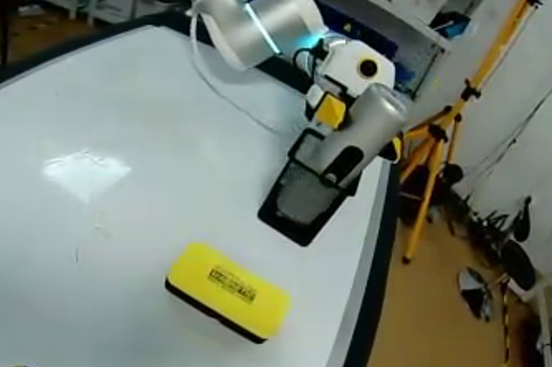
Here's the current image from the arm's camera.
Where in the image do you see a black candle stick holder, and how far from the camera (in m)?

I can't see the black candle stick holder here.

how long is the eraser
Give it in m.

Looks like 0.109 m.

